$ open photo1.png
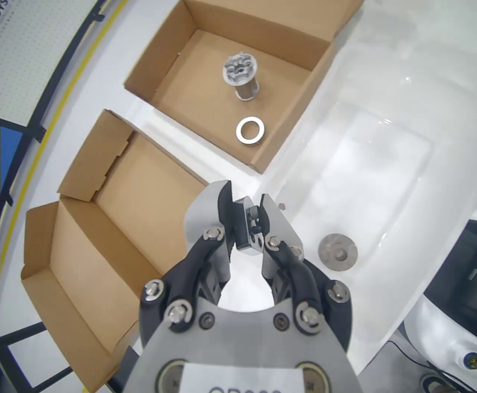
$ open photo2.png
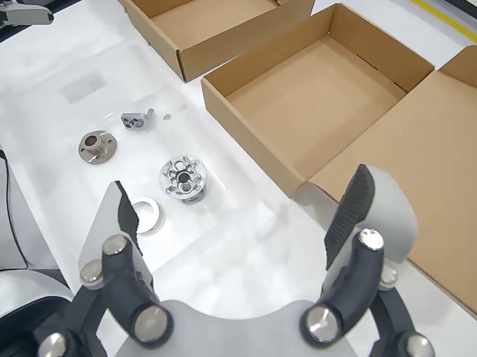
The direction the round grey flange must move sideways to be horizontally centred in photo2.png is right.
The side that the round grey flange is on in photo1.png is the right.
